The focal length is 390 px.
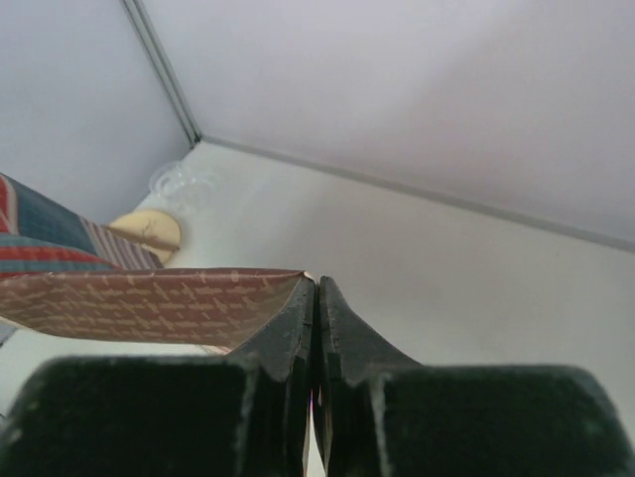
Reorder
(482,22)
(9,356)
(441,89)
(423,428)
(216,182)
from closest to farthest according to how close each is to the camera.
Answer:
1. (423,428)
2. (482,22)
3. (441,89)
4. (9,356)
5. (216,182)

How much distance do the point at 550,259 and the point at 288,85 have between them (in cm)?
60.3

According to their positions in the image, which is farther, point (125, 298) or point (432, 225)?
point (432, 225)

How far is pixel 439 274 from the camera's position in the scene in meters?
0.697

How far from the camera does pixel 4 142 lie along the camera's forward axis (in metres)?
0.683

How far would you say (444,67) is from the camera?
2.030 ft

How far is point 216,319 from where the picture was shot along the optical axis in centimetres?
18.0

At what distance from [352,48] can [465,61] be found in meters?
0.191

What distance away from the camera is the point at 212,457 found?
0.029 metres

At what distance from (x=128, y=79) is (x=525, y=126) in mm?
817

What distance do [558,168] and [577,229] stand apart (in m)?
0.144

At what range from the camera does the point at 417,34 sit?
59.9 centimetres

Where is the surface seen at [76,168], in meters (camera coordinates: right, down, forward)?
(-0.515, -0.148, 0.810)

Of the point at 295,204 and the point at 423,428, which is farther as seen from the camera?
the point at 295,204

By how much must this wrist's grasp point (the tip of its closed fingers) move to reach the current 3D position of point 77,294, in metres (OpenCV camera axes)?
(-0.114, 0.010, 0.034)

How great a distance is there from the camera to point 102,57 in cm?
79.2

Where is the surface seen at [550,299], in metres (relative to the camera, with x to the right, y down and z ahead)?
(0.383, 0.102, 0.642)

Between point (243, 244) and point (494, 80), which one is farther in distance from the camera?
point (243, 244)

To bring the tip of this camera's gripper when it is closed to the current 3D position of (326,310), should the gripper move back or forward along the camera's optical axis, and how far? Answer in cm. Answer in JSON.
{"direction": "back", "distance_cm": 4.5}

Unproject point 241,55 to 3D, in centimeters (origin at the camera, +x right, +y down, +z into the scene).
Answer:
(-16.2, -37.5, 78.9)

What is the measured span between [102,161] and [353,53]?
1.951 ft

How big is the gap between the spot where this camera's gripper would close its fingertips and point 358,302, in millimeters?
547

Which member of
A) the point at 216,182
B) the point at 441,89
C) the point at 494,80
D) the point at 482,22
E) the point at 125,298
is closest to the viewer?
the point at 125,298

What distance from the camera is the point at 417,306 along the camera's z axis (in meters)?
0.666

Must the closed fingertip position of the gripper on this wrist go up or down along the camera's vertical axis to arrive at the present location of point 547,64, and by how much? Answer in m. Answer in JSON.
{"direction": "up", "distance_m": 0.265}

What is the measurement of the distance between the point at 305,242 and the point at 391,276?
18.7cm

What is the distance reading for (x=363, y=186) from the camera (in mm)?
856
